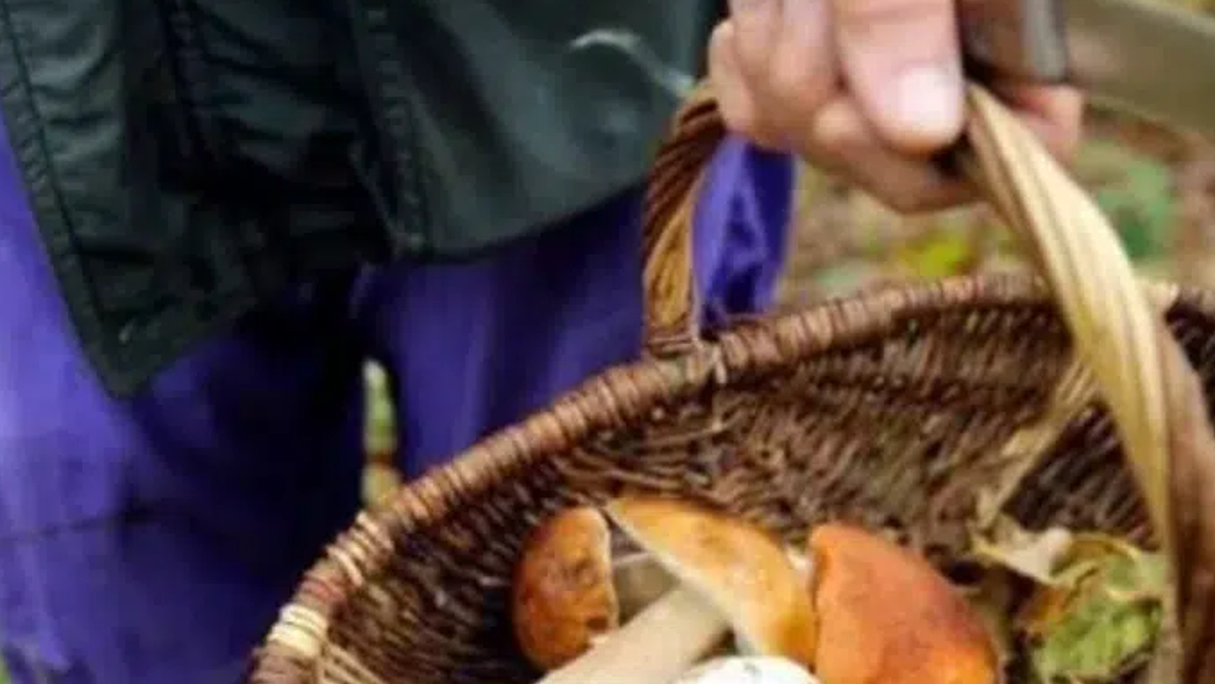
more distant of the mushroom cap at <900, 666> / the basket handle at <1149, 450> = mushroom cap
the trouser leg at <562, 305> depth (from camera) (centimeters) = 138
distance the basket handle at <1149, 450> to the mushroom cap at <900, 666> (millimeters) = 211
